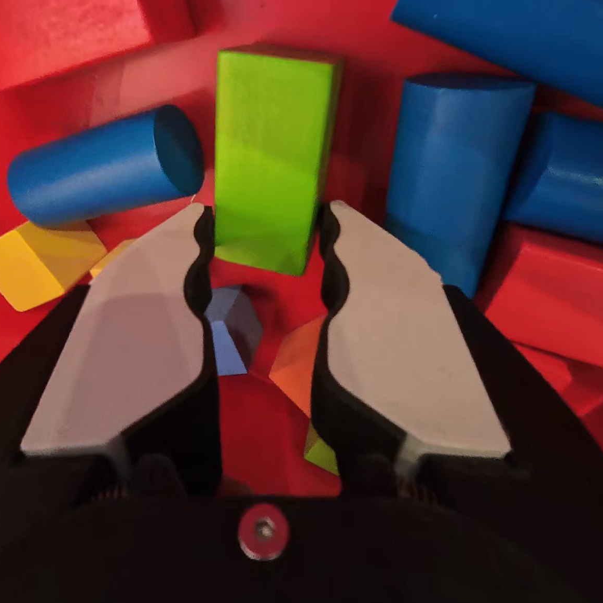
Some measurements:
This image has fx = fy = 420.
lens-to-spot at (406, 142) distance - 10.4 centimetres.
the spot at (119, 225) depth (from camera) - 16.5 centimetres.
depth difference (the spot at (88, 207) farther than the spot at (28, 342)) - 5.5 centimetres.
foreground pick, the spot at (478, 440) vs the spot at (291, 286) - The spot at (478, 440).
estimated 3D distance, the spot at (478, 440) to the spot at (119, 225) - 15.0 centimetres.
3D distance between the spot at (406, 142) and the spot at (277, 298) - 8.8 centimetres.
